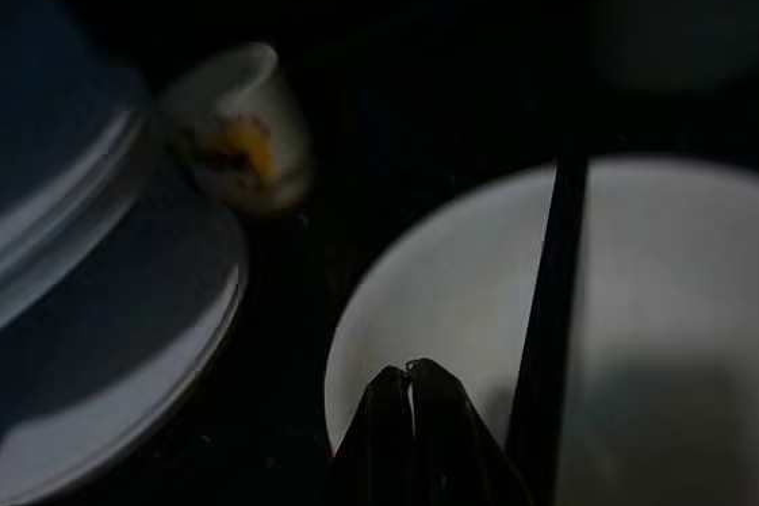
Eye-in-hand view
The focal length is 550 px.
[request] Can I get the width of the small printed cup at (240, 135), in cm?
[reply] 7.5 cm
